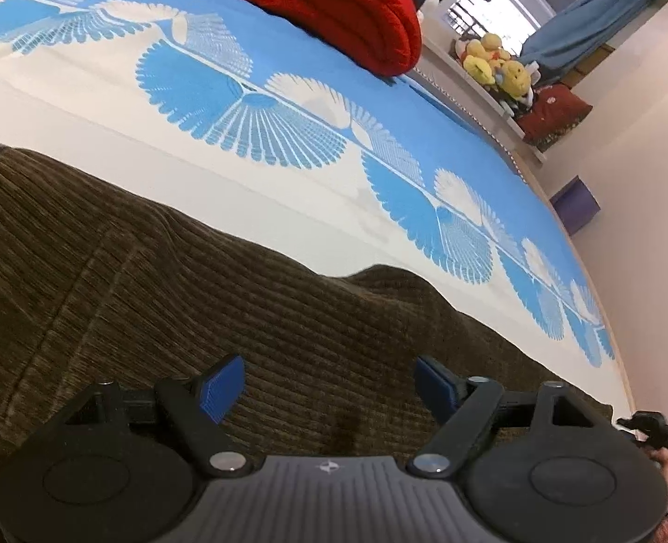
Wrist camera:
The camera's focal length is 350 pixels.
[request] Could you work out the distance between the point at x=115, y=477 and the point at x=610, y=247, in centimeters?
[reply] 174.5cm
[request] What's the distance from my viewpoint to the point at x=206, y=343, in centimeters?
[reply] 16.1cm
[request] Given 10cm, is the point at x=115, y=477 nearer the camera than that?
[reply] Yes
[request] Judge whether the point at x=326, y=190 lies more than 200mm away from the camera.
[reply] Yes
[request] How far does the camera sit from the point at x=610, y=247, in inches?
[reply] 47.3in
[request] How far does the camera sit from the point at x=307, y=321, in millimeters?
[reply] 200mm
